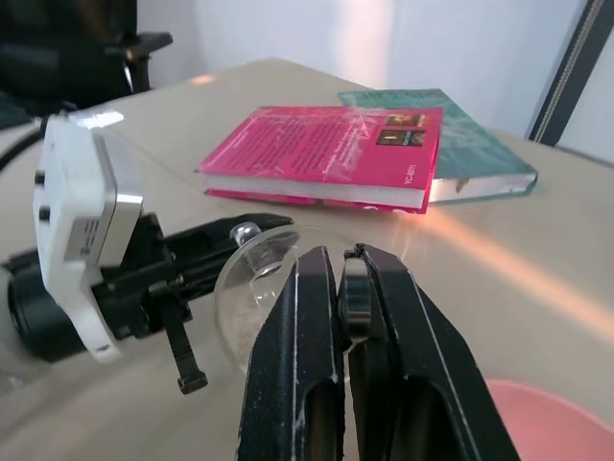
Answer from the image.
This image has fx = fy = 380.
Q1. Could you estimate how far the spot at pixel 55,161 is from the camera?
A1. Around 0.134 metres.

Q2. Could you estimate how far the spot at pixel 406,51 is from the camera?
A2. Around 0.797 metres.

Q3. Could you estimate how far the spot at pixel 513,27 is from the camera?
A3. Around 0.677 metres.

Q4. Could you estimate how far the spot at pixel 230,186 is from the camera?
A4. Around 0.398 metres.

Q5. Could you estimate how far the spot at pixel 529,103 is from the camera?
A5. Around 0.707 metres.

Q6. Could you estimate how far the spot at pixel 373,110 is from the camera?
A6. Around 0.441 metres.

